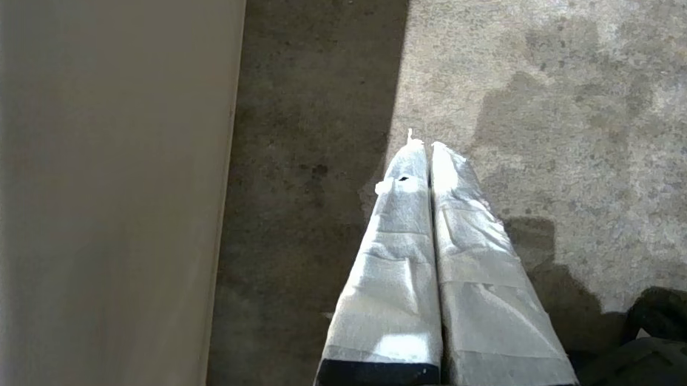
the point at 6,39 distance to camera: 12.8 cm
the point at 646,256 observed depth: 53.3 cm
sensor-to-point at 150,124 distance: 21.7 cm
sensor-to-point at 441,19 distance: 50.5 cm
the point at 278,2 distance from viewpoint: 51.6 cm
viewer distance to the point at 643,101: 50.1 cm
the point at 6,39–the point at 278,2 distance: 42.1 cm
